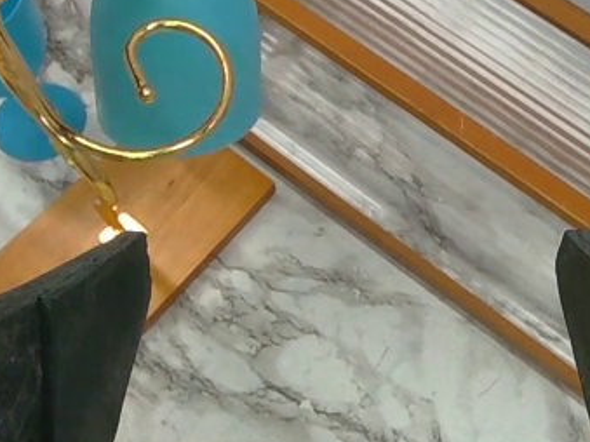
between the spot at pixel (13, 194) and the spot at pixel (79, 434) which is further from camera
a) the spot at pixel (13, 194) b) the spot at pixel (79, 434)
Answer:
a
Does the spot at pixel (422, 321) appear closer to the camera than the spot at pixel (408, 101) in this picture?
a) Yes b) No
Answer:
b
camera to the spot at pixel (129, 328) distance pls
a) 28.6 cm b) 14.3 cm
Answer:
b
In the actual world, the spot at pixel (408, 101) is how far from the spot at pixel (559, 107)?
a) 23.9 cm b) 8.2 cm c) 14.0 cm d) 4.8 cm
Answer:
a
